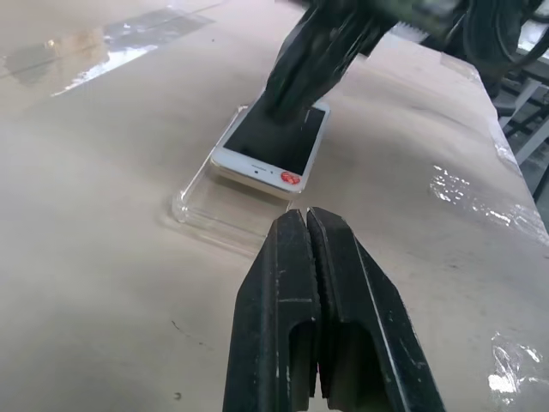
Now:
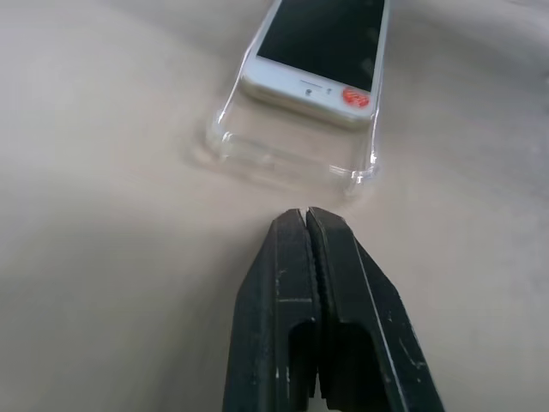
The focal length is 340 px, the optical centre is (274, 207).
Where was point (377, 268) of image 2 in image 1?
on the gripper
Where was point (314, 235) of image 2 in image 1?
on the gripper
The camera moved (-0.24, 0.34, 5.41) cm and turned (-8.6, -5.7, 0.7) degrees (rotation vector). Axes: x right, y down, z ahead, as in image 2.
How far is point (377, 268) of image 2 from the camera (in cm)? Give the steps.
In image 1: it moves with the camera, so can't triangulate
Depth ≈ 6.8 cm
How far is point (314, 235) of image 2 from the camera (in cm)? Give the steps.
In image 1: it moves with the camera, so can't triangulate
Depth ≈ 7.6 cm
